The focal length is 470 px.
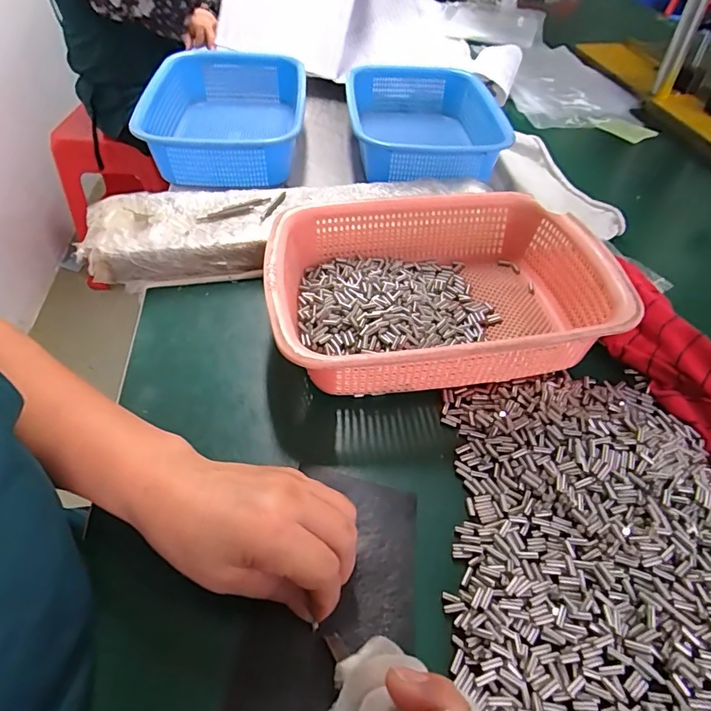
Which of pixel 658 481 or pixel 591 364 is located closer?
pixel 658 481

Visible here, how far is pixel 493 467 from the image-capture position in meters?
0.357

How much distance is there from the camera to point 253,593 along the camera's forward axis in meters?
0.270

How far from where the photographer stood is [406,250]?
1.680ft

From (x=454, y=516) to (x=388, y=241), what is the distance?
0.295 metres

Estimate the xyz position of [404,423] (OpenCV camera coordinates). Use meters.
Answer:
(0.041, 0.057, 0.391)

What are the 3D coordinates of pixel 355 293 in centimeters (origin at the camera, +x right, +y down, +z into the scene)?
(0.0, -5.7, 43.5)

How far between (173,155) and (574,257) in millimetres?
468

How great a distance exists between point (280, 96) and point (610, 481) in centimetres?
72.2

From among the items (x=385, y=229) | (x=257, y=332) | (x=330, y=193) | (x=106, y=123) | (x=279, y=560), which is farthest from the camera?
(x=106, y=123)

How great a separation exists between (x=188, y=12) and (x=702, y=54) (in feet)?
3.022

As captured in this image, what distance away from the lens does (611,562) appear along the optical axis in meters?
0.306

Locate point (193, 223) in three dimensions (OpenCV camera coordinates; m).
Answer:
(-0.170, -0.138, 0.490)

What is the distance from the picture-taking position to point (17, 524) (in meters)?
0.199

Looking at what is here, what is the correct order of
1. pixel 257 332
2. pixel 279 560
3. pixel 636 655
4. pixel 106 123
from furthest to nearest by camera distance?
pixel 106 123, pixel 257 332, pixel 636 655, pixel 279 560

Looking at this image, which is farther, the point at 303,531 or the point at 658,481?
the point at 658,481

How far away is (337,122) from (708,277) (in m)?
0.590

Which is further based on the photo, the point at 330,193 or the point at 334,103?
the point at 334,103

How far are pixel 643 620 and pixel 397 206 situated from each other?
394 millimetres

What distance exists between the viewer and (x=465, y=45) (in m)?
1.046

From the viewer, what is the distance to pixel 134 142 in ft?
3.894

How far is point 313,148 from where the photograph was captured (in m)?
0.721

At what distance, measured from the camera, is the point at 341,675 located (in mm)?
212
